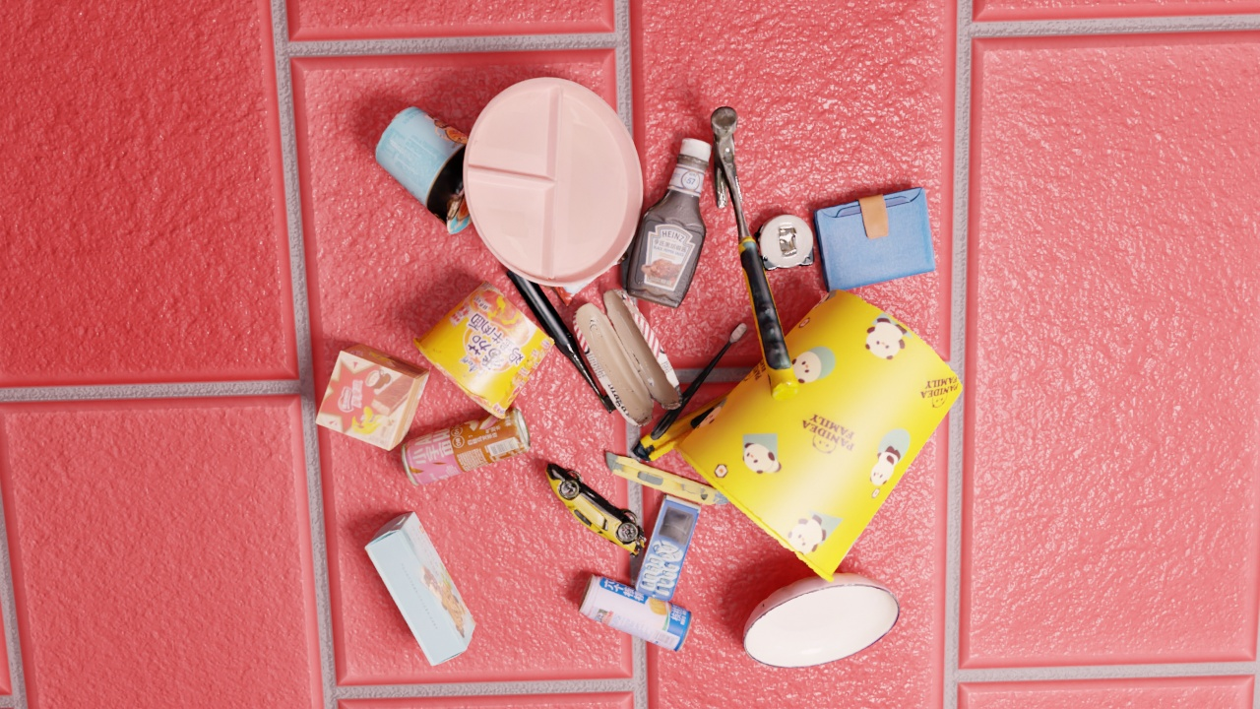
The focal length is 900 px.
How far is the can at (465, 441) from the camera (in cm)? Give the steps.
Endpoints: (403, 466), (527, 428)
Physical size ~ 15.6 cm
Size in pixels = sqrt((527 - 403)**2 + (466 - 428)**2) = 130 px
Depth = focal length * physical size / size in pixels = 900 * 15.6 / 130 = 108.0 cm
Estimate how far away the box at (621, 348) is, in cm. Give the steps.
Endpoints: (587, 303), (651, 419)
Physical size ~ 15.7 cm
Size in pixels = sqrt((651 - 587)**2 + (419 - 303)**2) = 132 px
Depth = focal length * physical size / size in pixels = 900 * 15.7 / 132 = 107.0 cm
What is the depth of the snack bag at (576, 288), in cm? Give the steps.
Endpoints: (553, 290), (625, 257)
Physical size ~ 9.5 cm
Size in pixels = sqrt((625 - 553)**2 + (290 - 257)**2) = 79 px
Depth = focal length * physical size / size in pixels = 900 * 9.5 / 79 = 108.2 cm
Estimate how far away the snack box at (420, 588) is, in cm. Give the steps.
Endpoints: (386, 523), (459, 654)
Physical size ~ 18.4 cm
Size in pixels = sqrt((459 - 386)**2 + (654 - 523)**2) = 150 px
Depth = focal length * physical size / size in pixels = 900 * 18.4 / 150 = 110.4 cm
